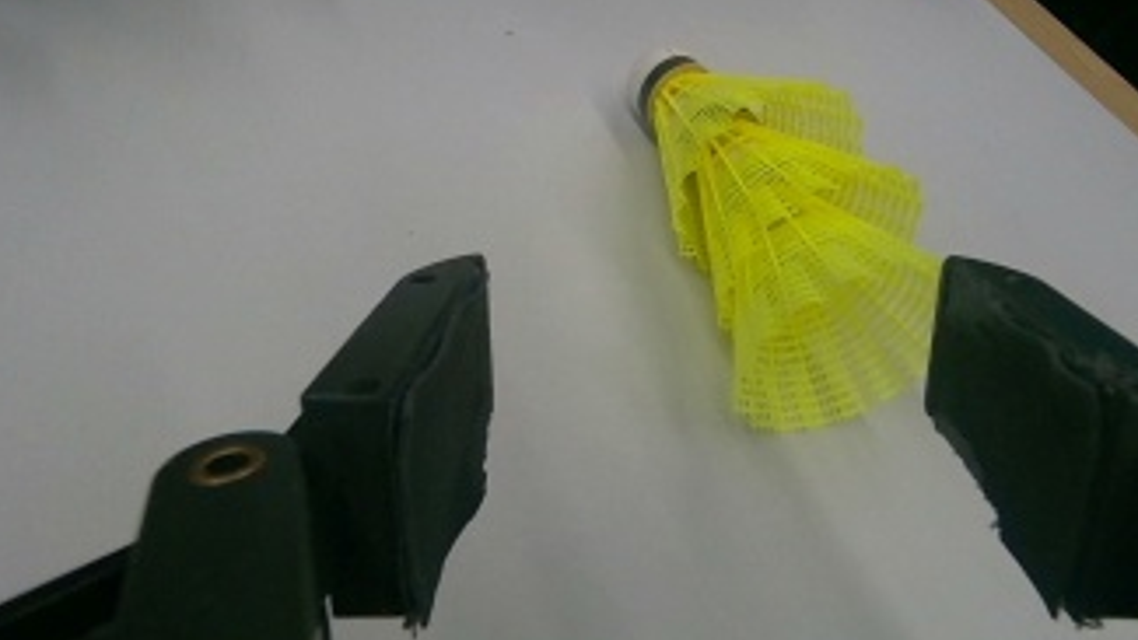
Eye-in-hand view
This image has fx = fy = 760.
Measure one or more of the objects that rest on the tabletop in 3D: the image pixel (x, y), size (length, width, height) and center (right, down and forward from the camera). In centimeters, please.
1. yellow shuttlecock: [824, 292]; [12.2, 5.5, 5.4]; [5.2, -3.4, 21.2] cm

